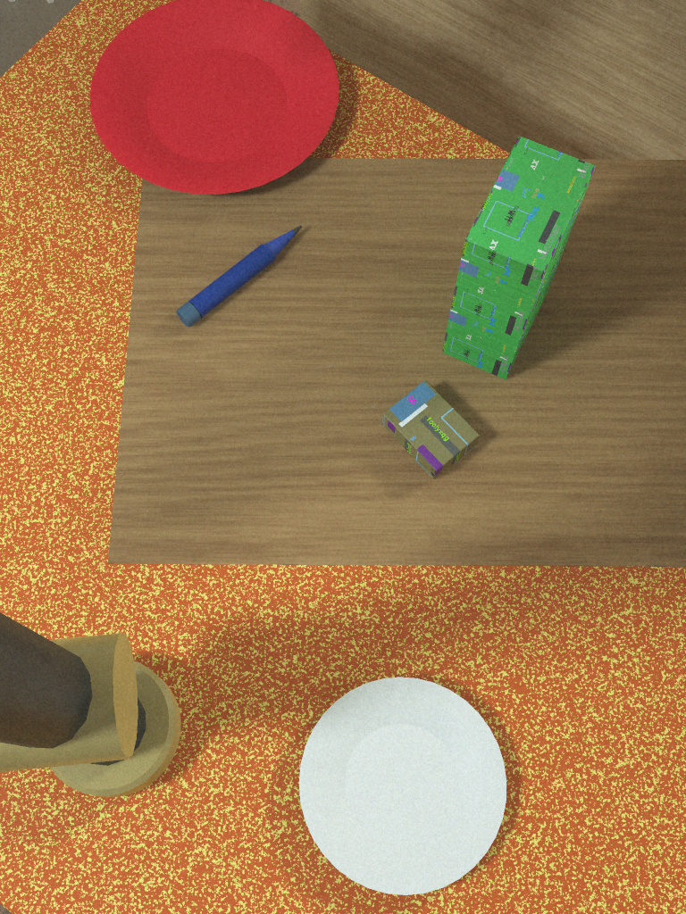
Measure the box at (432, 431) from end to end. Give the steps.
Actual size ≈ 6.8 cm
Opposite edges: (401, 399), (458, 459)
Apparent size = √((458 − 401)² + (459 − 399)²) = 83 px
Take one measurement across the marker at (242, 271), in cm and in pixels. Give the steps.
Actual size ≈ 13.9 cm
Opposite edges: (181, 319), (301, 226)
Apparent size = √((301 − 181)² + (319 − 226)²) = 152 px
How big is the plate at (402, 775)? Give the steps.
Actual size ≈ 14.9 cm
Opposite edges: (402, 677), (402, 894)
Apparent size = 894 − 677 = 217 px
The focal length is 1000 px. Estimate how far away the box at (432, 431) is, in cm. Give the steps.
Depth = focal length × actual size ÷ apparent size = 1000 × 6.8 ÷ 83 = 81.9 cm
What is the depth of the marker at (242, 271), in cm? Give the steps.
Depth = focal length × actual size ÷ apparent size = 1000 × 13.9 ÷ 152 = 91.4 cm
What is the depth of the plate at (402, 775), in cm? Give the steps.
Depth = focal length × actual size ÷ apparent size = 1000 × 14.9 ÷ 217 = 68.7 cm
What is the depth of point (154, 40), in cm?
96.6
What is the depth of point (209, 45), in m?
0.975
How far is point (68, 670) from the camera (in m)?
0.518
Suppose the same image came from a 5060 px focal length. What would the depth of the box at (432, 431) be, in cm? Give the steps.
Depth = focal length × actual size ÷ apparent size = 5060 × 6.8 ÷ 83 = 414.6 cm
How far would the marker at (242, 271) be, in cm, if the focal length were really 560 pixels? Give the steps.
Depth = focal length × actual size ÷ apparent size = 560 × 13.9 ÷ 152 = 51.2 cm
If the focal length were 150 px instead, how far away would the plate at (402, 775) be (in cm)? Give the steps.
Depth = focal length × actual size ÷ apparent size = 150 × 14.9 ÷ 217 = 10.3 cm
